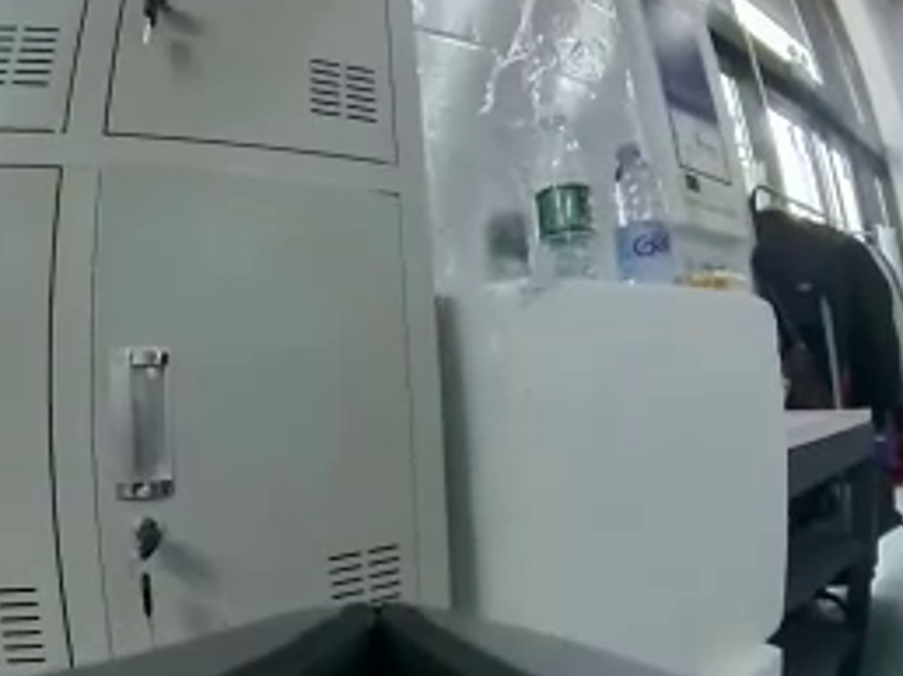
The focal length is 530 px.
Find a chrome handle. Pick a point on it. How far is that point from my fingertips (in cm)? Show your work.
Where the fingertips would meet: pixel (345, 595), depth: about 10.7 cm
Chrome handle: pixel (138, 369), depth: about 37.6 cm
Ahead = object depth - fingertip depth = 37.6 - 10.7 = 26.9 cm
Right of the fingertips: about -17.3 cm
Down from the fingertips: about -3.6 cm
Total distance = sqrt(ahead^2 + right^2 + down^2) = sqrt(26.9^2 + (-17.3)^2 + (-3.6)^2) = 32.2 cm
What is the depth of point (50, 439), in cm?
34.6
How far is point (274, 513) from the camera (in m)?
0.405
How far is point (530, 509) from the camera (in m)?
0.458
